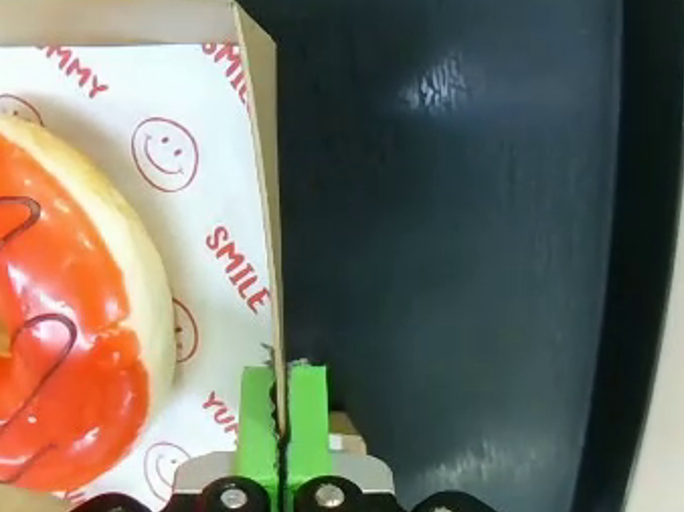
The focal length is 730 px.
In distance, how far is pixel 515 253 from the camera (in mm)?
293

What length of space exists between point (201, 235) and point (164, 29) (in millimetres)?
47

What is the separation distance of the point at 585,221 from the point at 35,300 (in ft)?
0.714

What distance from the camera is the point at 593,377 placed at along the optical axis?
31.6 cm

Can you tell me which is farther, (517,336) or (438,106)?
(517,336)

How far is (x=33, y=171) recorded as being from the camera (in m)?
0.146

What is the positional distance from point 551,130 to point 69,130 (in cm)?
18.5

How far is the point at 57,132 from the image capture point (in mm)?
160

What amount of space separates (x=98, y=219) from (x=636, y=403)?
24.4 centimetres

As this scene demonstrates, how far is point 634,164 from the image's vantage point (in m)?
0.273

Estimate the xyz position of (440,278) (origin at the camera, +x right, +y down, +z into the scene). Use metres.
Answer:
(0.040, 0.009, 0.297)

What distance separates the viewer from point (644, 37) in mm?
252

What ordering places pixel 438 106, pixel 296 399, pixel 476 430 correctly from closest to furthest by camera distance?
1. pixel 296 399
2. pixel 438 106
3. pixel 476 430

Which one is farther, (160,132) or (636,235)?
(636,235)

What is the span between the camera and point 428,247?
0.292m

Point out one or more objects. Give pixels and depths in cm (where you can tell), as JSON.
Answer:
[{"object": "cardboard box", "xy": [266, 156]}, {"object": "red donut", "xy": [88, 320], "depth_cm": 14.9}]

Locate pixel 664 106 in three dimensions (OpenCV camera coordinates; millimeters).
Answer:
(121, -54, 252)

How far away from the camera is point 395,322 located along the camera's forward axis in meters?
0.305
